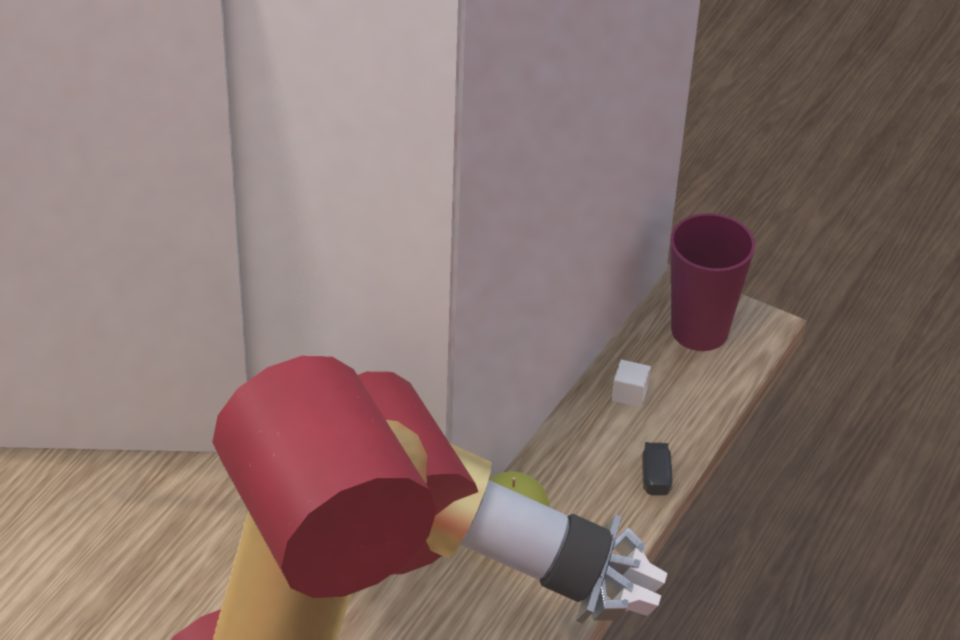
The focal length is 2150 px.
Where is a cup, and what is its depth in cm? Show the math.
Pixel: (707, 277)
Edge pixels: (712, 213), (712, 349)
Size in the image = 349 - 213 = 136 px
Real size ~ 12.8 cm
Depth = focal length * real size / size in the image = 2150 * 12.8 / 136 = 202.4 cm
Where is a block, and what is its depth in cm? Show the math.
Pixel: (631, 383)
Edge pixels: (626, 403), (635, 363)
Size in the image = sqrt((635 - 626)**2 + (403 - 363)**2) = 41 px
Real size ~ 3.7 cm
Depth = focal length * real size / size in the image = 2150 * 3.7 / 41 = 194.0 cm
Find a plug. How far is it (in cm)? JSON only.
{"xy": [657, 468], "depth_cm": 186.7}
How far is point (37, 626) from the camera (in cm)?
175.1
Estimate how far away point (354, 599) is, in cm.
178.0
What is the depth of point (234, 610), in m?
1.42
